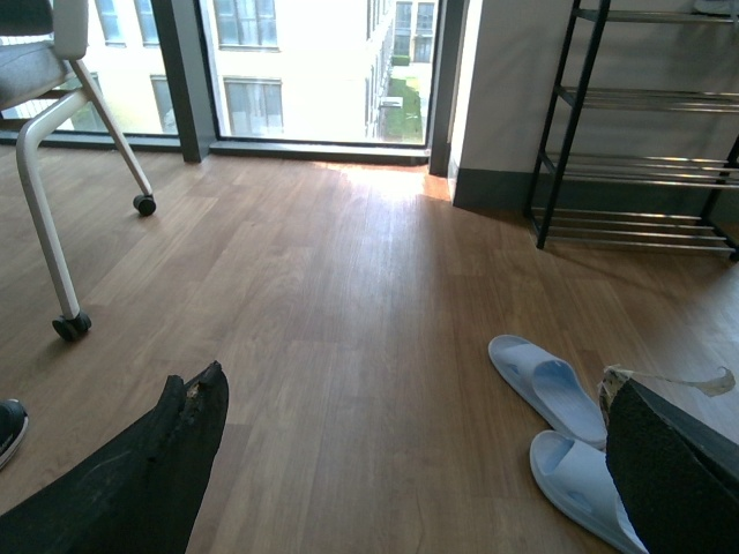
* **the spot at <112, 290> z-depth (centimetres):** 98.9
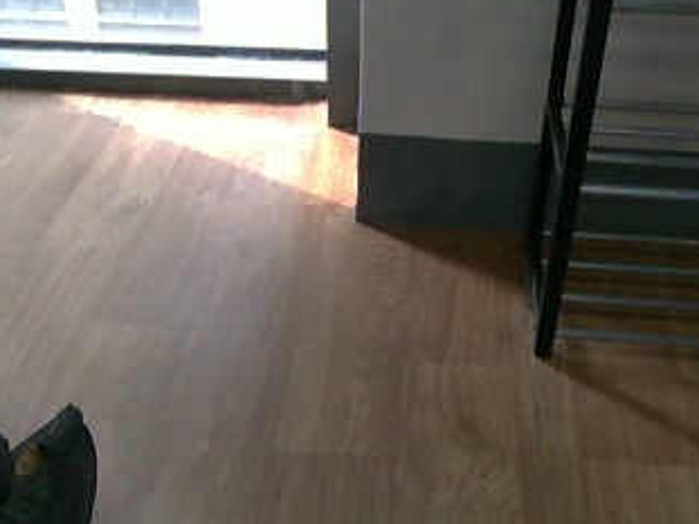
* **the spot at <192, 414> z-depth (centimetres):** 82.4
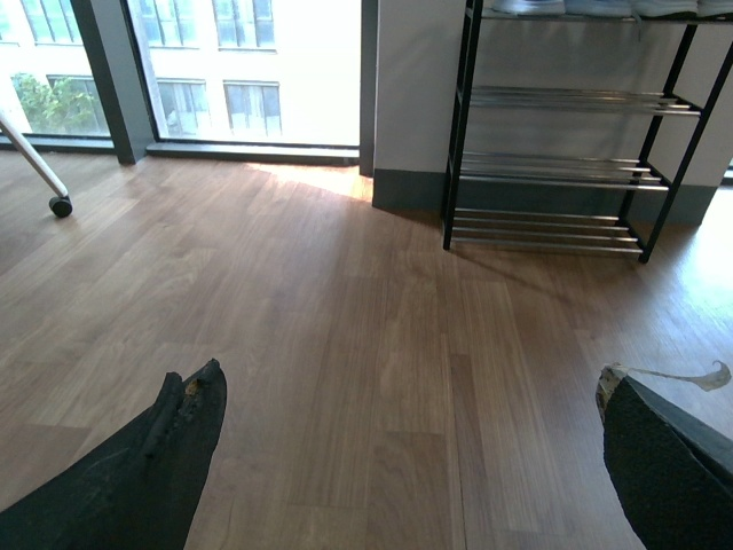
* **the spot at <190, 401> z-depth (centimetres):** 8.3
